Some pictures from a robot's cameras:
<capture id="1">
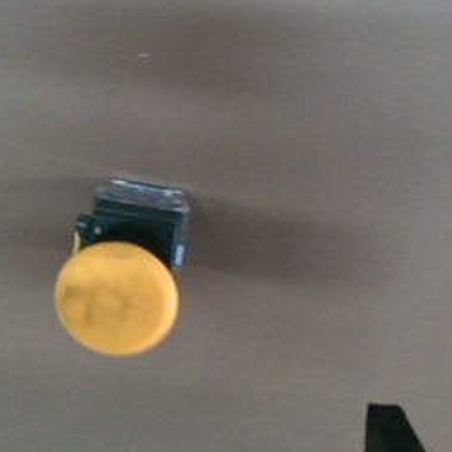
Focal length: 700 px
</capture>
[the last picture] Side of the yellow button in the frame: left.
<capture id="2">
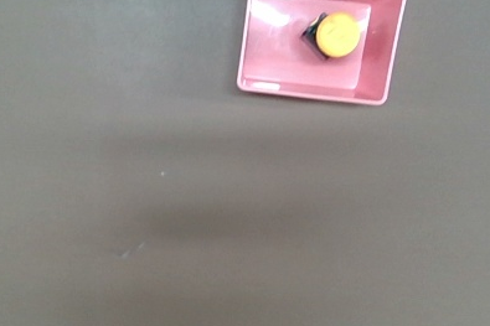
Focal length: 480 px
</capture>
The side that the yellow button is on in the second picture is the right.
